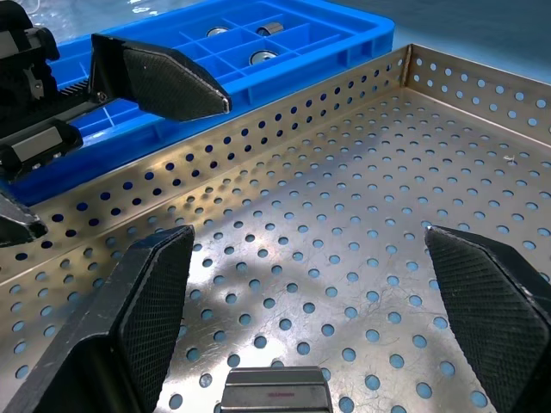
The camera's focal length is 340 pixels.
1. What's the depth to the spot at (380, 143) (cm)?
approx. 25.9 cm
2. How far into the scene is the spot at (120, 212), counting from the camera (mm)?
approx. 217 mm
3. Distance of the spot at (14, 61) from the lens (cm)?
approx. 12.6 cm
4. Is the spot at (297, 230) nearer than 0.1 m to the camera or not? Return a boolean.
false
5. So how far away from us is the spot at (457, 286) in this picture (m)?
approx. 0.087 m
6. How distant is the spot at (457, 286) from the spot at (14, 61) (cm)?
approx. 16.8 cm
